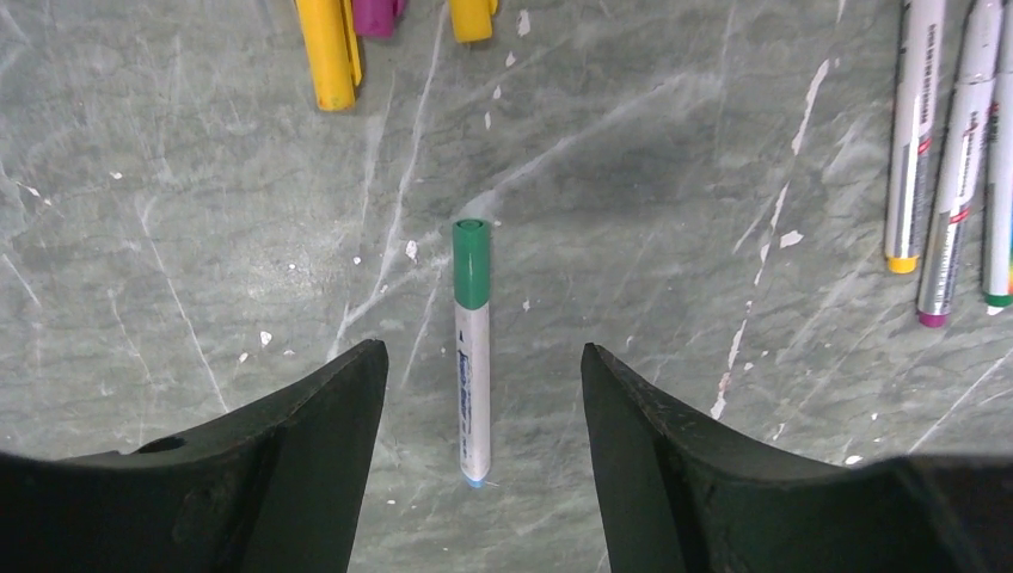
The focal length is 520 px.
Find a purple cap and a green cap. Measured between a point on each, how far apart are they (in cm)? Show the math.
Purple cap: pixel (933, 321), depth ≈ 21.5 cm
Green cap: pixel (470, 229), depth ≈ 17.6 cm
Offset across the image ≈ 19.5 cm
Depth offset = 21.5 − 17.6 = 3.9 cm
Distance = √(offset across the image² + depth offset²) = √(19.5² + 3.9²) = 19.9 cm
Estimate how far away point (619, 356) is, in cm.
21.7
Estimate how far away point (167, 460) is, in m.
0.065
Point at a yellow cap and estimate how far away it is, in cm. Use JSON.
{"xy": [902, 265], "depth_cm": 20.0}
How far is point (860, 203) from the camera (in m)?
0.195
